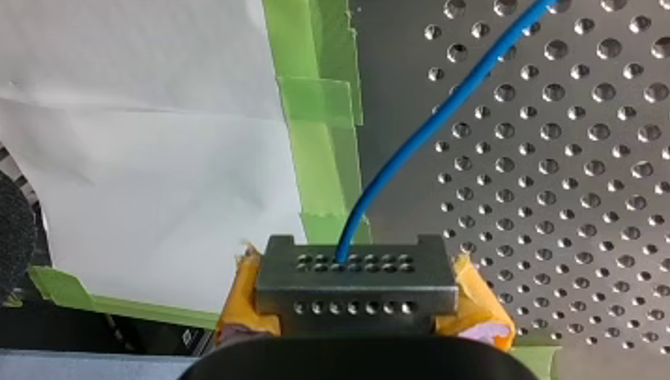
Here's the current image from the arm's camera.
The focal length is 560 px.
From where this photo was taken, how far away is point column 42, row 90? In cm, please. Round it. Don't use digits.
Thirty-eight centimetres.
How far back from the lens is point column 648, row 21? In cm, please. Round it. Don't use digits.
Twenty-two centimetres.
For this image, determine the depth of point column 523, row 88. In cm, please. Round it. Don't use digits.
Twenty-five centimetres.
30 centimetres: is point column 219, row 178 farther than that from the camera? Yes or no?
Yes.
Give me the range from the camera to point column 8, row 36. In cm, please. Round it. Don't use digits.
Thirty-six centimetres.
